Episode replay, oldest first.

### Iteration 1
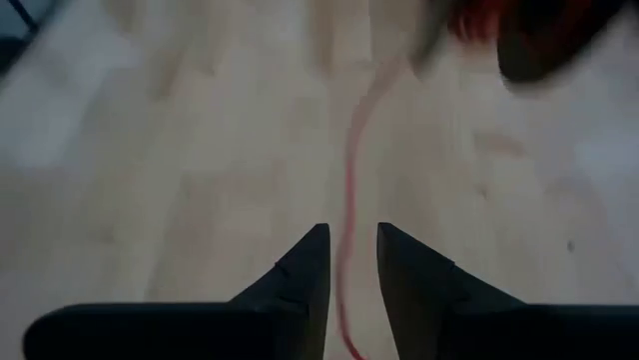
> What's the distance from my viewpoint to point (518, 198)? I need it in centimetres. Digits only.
26.0
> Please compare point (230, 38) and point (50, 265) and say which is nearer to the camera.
point (50, 265)
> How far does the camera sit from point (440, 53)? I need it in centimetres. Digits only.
35.2

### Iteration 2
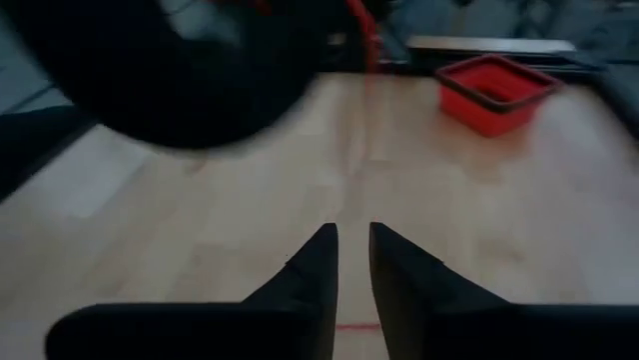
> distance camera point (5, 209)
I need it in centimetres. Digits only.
35.4
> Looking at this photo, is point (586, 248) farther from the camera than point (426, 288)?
Yes
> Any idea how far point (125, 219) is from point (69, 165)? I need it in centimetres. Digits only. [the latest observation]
14.8

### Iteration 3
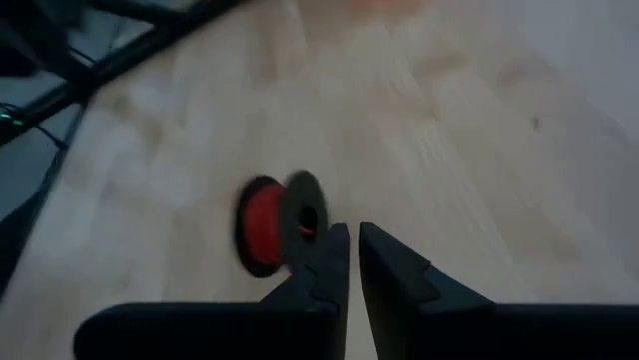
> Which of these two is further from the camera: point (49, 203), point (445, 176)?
point (49, 203)
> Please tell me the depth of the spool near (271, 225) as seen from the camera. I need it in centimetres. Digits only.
18.6
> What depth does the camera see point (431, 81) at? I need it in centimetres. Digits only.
26.8
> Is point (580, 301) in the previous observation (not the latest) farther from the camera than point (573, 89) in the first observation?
No
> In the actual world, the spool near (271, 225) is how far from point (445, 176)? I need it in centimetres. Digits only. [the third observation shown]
12.1
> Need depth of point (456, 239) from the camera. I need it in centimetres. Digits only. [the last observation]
19.5
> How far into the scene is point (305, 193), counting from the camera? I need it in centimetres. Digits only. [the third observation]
22.5
